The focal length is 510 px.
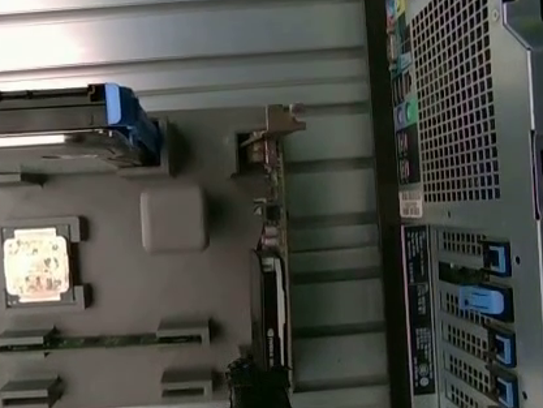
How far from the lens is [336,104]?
0.377 m

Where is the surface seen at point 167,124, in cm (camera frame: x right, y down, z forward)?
(-6.7, -5.1, 32.9)

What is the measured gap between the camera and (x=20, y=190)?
1.141ft

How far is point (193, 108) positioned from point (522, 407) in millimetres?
264

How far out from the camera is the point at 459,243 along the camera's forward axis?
1.057 ft

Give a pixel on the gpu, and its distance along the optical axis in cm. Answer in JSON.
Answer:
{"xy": [270, 305], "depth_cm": 28.8}

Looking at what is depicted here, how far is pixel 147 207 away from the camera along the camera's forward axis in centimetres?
22.0

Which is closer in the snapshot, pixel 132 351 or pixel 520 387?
pixel 520 387

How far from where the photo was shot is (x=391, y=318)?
363 mm

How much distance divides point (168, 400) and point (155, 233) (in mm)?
171

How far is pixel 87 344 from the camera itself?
13.05 inches

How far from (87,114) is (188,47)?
6.86 inches

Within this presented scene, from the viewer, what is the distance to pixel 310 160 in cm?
37.4

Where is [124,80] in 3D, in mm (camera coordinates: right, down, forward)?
(-105, -88, 362)

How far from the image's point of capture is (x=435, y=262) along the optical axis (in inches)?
14.03

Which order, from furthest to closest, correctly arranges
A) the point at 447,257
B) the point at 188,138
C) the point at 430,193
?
1. the point at 188,138
2. the point at 447,257
3. the point at 430,193

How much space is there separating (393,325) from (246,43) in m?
0.224

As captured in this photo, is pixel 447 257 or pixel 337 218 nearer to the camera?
pixel 447 257
